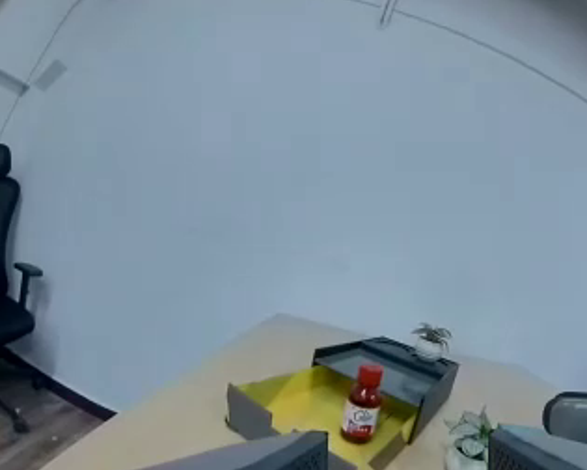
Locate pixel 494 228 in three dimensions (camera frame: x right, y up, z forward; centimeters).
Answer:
(77.7, 5.7, 92.5)

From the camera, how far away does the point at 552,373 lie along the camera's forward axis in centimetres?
78.2

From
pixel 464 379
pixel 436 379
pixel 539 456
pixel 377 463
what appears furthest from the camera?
pixel 464 379

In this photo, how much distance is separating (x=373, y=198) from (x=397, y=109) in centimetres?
38.8

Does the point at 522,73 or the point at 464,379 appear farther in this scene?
the point at 522,73

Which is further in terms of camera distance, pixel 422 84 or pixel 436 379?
pixel 422 84

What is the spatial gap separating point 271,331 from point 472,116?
112.3 cm

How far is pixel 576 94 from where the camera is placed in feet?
2.916

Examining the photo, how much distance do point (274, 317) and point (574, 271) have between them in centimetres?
130.0

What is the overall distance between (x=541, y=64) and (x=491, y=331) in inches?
52.75

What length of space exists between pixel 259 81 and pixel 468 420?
133.6 cm

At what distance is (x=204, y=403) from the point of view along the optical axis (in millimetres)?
380

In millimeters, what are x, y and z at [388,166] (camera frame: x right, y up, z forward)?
(345, 271, 1045)

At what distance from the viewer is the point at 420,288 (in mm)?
971

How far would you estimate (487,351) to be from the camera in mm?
877

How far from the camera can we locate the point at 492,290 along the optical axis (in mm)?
900

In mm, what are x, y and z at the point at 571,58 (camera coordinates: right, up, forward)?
(1283, 1045, 912)

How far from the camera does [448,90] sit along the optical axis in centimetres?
102.9

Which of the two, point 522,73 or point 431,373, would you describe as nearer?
point 431,373

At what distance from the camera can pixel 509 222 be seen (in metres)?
0.912

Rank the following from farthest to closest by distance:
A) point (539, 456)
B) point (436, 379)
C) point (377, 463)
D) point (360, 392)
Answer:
point (436, 379) > point (360, 392) > point (377, 463) > point (539, 456)

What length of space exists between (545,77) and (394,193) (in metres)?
0.996

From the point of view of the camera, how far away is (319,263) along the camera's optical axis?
106.6 cm
